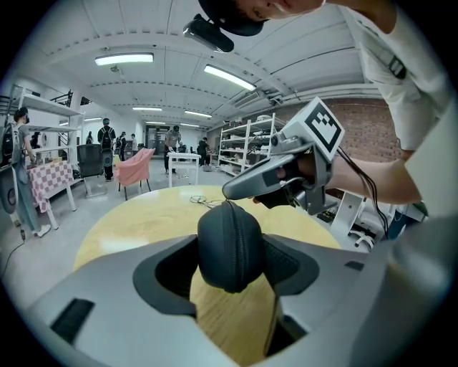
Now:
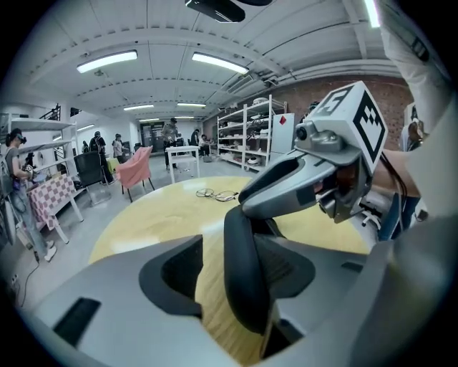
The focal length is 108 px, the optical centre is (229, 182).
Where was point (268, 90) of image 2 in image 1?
[272, 108]
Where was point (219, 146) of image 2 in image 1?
[220, 157]
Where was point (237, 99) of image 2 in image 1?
[242, 114]
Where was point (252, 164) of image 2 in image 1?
hidden
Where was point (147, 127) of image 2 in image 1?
[153, 129]
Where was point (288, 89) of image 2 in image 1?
[292, 109]
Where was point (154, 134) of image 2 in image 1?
[159, 137]
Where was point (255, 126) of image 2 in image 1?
[256, 142]
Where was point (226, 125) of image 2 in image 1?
[229, 138]
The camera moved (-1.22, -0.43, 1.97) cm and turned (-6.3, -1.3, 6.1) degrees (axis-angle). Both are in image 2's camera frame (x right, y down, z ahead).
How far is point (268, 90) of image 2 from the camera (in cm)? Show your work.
Same point in image 1: (272, 108)
Lens distortion: too large to triangulate
Depth ≈ 256.9 cm
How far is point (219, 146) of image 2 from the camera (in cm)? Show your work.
Same point in image 1: (220, 157)
Lens distortion: small
With the camera's turn undone = (220, 157) rotated by (6.3, 1.3, -6.1) degrees = (219, 145)
Shift in y = 145 - 146 = -1 px, too small to triangulate
Depth ≈ 466.1 cm
